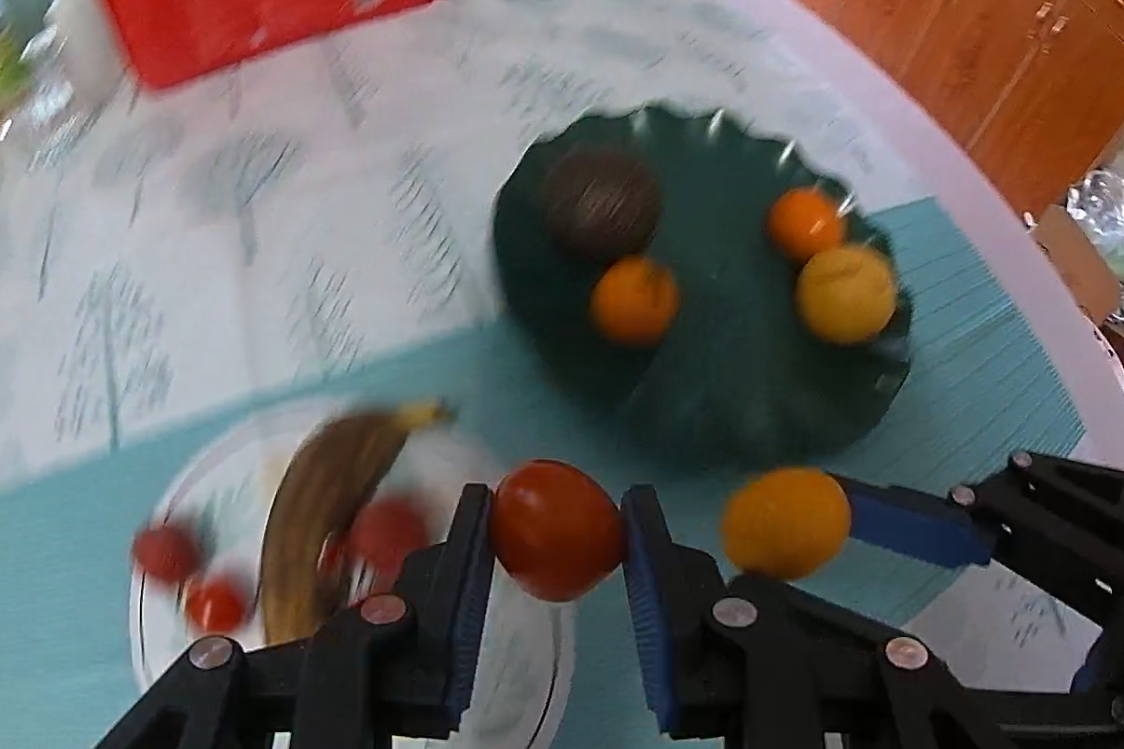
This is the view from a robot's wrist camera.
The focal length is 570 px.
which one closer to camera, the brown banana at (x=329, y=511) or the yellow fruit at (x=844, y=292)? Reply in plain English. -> Looks like the brown banana.
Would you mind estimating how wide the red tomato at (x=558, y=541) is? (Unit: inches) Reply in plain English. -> Somewhere near 1 inch.
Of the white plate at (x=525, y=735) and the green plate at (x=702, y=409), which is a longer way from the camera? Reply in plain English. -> The green plate, it's more distant.
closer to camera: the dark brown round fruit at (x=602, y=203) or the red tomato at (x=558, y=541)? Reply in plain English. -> Looks like the red tomato.
